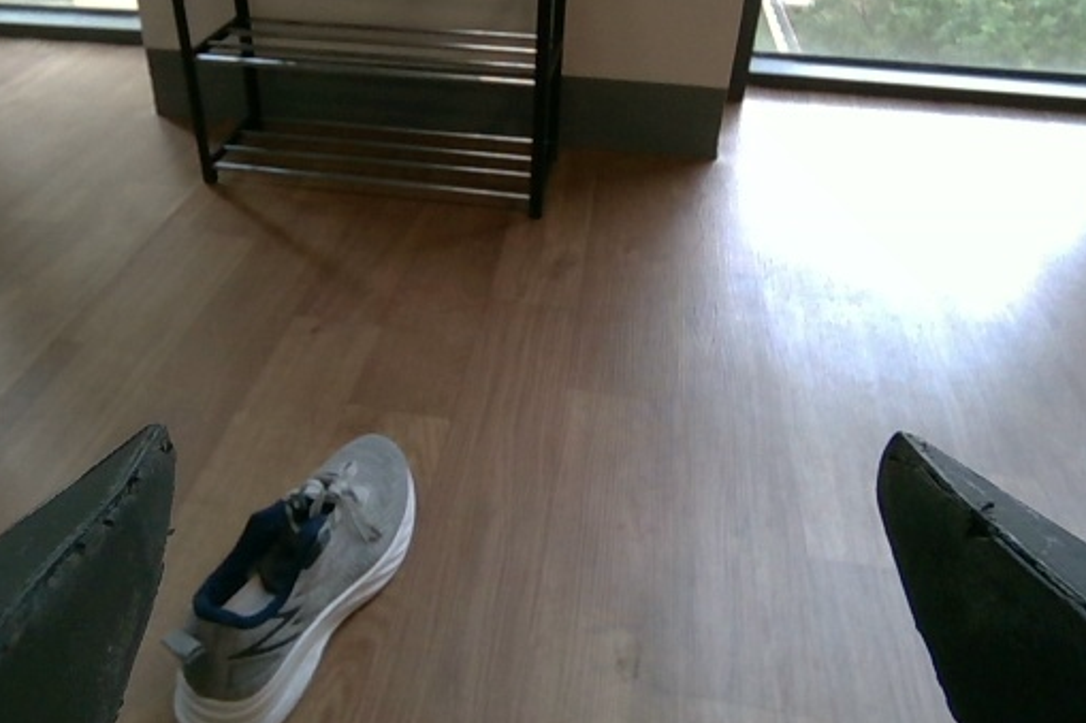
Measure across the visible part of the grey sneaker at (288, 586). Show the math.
True span ≈ 9.5 cm
Edges: (235, 546), (339, 625)
Span in the image = √((339 − 235)² + (625 − 546)²) = 131 px
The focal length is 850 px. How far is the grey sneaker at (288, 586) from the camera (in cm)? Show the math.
Depth = focal length × true span / span in the image = 850 × 9.5 / 131 = 61.6 cm
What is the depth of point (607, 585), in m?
0.673
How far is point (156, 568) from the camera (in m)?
0.094
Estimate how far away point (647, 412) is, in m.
0.838
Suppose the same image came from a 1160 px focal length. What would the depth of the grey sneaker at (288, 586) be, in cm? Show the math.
Depth = focal length × true span / span in the image = 1160 × 9.5 / 131 = 84.1 cm
